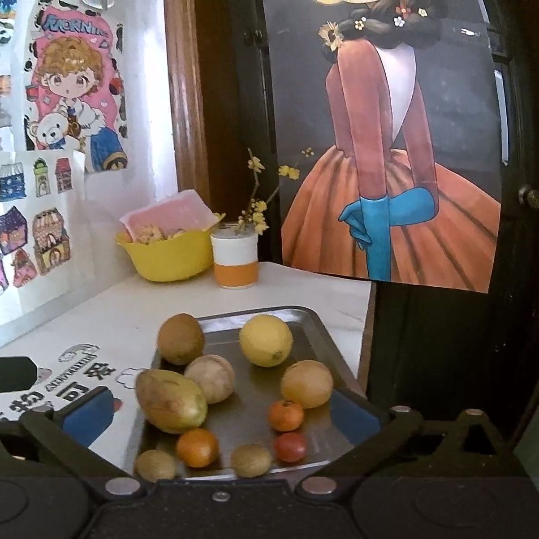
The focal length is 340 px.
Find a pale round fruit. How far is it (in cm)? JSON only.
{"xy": [210, 379], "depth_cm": 30.7}
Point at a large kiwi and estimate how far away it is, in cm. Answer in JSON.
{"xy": [181, 338], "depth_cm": 37.1}
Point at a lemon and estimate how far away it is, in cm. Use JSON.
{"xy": [266, 341], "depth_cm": 34.0}
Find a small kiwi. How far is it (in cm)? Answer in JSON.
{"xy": [154, 465], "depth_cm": 22.8}
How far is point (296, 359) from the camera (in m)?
0.367
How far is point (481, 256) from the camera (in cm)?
66.3
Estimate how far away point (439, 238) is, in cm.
70.4
